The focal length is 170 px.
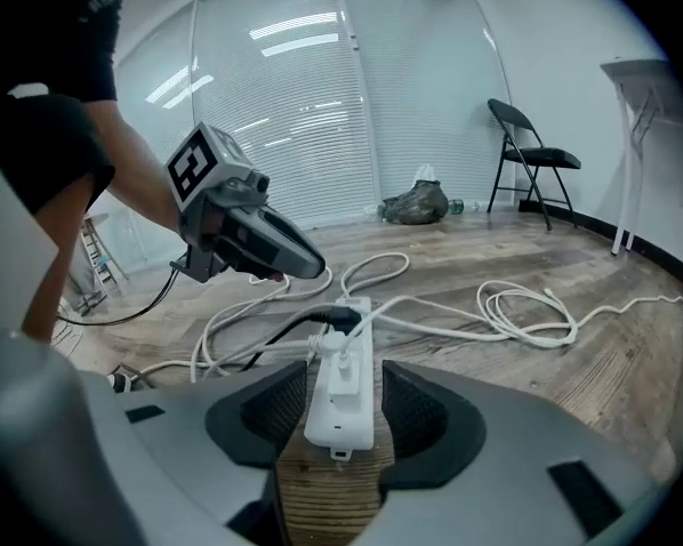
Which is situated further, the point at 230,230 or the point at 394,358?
the point at 394,358

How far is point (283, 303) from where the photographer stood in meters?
0.347

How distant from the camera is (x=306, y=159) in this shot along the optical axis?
90.7 cm

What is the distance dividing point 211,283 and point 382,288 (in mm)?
565

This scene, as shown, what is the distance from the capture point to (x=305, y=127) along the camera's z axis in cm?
82.1

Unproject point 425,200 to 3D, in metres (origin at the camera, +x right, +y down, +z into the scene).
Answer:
(0.392, -0.342, 0.730)

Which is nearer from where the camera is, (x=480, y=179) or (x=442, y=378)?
(x=442, y=378)

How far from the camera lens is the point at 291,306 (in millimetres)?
334

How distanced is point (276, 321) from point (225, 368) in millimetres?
117

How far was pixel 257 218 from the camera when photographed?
0.161 meters

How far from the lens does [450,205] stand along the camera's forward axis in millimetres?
913

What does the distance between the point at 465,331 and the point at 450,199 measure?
1111 millimetres

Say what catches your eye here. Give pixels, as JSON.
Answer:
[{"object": "power strip", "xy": [343, 420]}]

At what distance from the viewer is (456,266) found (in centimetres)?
36.7

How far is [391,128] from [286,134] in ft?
2.015

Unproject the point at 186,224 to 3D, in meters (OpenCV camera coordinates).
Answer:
(-0.146, -0.047, 0.129)

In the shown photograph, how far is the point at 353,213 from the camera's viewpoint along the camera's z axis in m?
1.041
